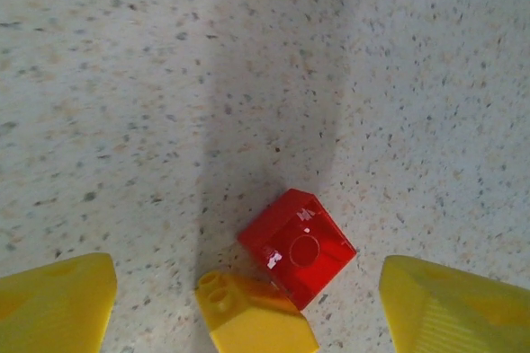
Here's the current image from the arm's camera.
In the left-right direction, the red lego is displaced from the claw by 0.018 m to the right.
The fingertips would come level with the red lego after a forward move of 0.032 m.
